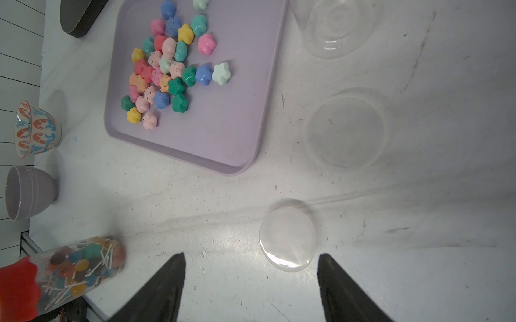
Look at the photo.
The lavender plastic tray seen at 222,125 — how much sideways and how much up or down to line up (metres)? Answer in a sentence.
Relative to where the gripper currently aims, the lavender plastic tray seen at 222,125 lies 0.036 meters left and 0.025 meters up.

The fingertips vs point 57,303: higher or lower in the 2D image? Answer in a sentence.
In the 2D image, the fingertips appear higher than point 57,303.

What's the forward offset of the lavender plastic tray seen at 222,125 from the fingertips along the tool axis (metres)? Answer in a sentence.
The lavender plastic tray seen at 222,125 lies ahead of the gripper tips, along the gripper axis, by 0.155 meters.

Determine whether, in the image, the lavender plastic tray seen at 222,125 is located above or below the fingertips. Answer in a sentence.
In the image, the lavender plastic tray seen at 222,125 is above the fingertips.

